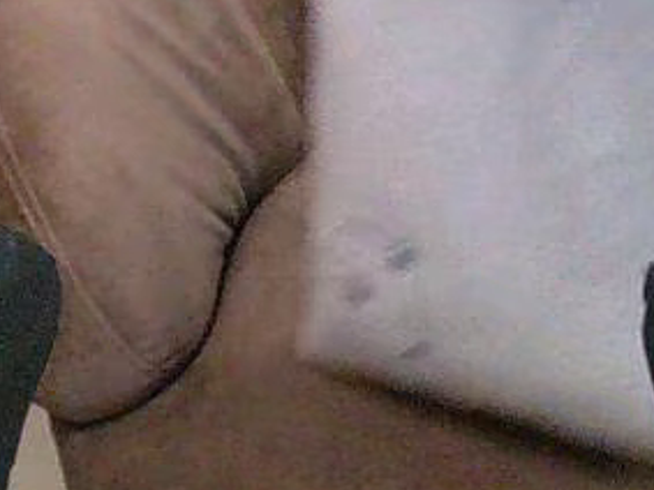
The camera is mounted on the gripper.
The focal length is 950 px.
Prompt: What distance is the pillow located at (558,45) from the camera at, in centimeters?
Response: Looks like 35.3 cm.

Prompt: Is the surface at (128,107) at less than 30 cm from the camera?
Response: No

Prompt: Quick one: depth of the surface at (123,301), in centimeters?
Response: Depth: 55.7 cm.

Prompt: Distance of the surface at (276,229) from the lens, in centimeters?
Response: About 70.7 cm.

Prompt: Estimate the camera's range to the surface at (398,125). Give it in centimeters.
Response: Close to 39.0 cm.

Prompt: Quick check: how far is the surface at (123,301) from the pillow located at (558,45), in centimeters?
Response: Around 31.0 cm.

